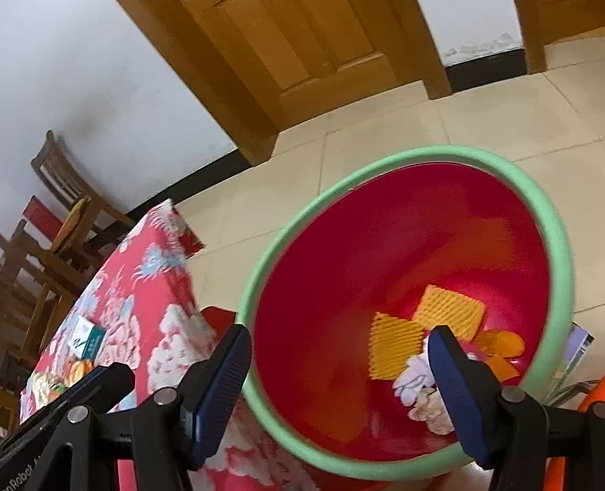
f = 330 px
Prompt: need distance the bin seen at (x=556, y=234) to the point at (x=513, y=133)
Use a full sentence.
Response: A string stretched from the bin seen at (x=556, y=234) to the point at (x=513, y=133) would measure 97.4 cm.

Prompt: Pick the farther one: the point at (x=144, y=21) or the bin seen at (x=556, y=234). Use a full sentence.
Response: From the camera's viewpoint, the farther of the point at (x=144, y=21) and the bin seen at (x=556, y=234) is the point at (x=144, y=21).

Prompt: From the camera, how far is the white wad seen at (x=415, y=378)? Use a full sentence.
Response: As far as I can tell, the white wad seen at (x=415, y=378) is 35.2 cm from the camera.

